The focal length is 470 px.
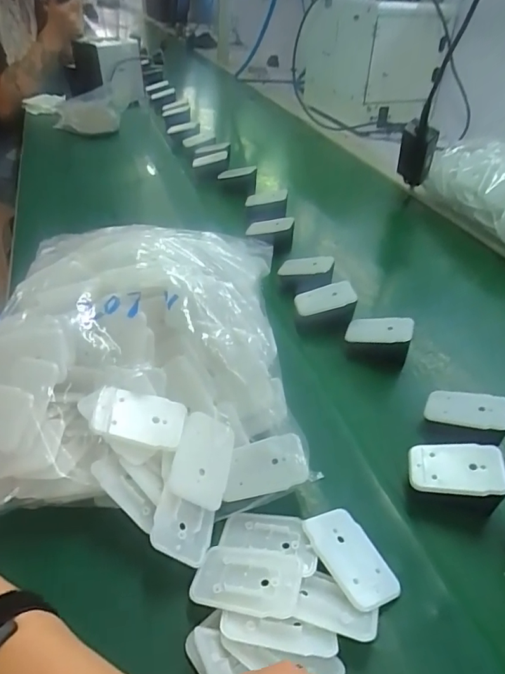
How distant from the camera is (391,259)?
0.87 meters

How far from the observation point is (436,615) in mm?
311

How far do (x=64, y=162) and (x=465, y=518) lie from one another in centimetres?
111.3

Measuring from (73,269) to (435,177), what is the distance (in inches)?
23.80

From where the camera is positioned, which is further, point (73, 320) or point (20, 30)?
point (20, 30)

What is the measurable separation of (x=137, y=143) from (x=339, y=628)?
3.225 feet

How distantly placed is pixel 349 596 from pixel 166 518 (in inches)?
5.07

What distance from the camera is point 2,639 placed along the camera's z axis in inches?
8.93

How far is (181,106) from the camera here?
1071 mm

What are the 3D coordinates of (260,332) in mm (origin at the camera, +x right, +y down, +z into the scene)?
(7, -4, 411)

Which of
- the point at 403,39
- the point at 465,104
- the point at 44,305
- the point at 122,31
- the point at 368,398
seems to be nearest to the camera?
the point at 44,305

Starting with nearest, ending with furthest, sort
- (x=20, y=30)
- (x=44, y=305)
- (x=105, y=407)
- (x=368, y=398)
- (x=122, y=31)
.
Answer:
(x=105, y=407) → (x=44, y=305) → (x=368, y=398) → (x=20, y=30) → (x=122, y=31)

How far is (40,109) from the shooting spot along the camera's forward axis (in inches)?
42.75

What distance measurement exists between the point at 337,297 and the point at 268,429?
0.686 ft

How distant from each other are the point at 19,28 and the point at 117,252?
113.2 cm

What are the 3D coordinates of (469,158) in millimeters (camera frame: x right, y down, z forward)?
(324, -267, 709)

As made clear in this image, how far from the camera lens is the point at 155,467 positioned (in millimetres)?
352

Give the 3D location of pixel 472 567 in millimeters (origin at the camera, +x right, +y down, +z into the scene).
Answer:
(157, 164, 338)

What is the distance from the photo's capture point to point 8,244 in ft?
4.59

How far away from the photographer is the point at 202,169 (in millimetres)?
876

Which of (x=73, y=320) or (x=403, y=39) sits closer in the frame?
(x=73, y=320)

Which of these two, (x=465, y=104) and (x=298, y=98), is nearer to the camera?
(x=465, y=104)

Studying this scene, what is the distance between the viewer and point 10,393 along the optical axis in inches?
13.66
